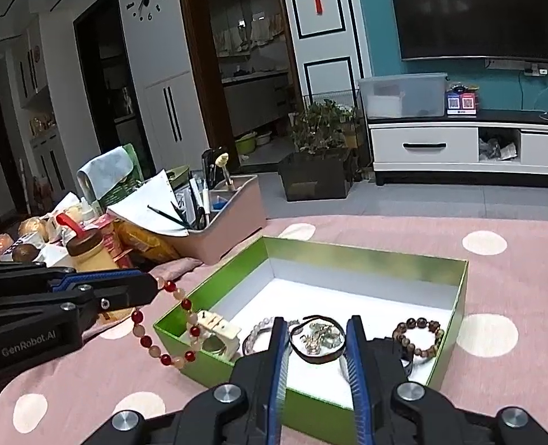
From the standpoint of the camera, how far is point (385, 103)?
1.732 metres

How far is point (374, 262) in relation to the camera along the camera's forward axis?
1.265ft

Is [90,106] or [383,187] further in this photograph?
[90,106]

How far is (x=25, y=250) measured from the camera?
0.459 m

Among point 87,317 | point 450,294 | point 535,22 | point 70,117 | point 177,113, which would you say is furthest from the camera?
point 70,117

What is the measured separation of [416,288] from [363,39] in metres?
1.965

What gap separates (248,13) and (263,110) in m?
1.428

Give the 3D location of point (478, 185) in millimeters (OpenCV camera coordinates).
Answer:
(1122, -217, 1660)

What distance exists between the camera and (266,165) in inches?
116.35

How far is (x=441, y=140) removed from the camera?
5.354 ft

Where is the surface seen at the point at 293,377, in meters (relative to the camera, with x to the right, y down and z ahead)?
(0.016, 0.159, 0.328)

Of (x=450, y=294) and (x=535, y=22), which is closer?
(x=450, y=294)

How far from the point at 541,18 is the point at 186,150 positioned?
2.897m

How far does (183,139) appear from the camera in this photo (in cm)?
295.9

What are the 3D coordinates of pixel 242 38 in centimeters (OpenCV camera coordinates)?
(-46.3, -235.2, 396.3)

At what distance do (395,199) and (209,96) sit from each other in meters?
1.799

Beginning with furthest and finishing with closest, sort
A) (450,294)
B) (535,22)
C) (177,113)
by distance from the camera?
(177,113) > (535,22) > (450,294)

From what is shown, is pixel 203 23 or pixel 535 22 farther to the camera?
pixel 203 23

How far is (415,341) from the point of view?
12.85 inches

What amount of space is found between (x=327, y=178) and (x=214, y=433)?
6.179 ft

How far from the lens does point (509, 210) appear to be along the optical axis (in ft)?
4.497

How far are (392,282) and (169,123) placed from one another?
9.716 ft

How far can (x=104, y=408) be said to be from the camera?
330 mm
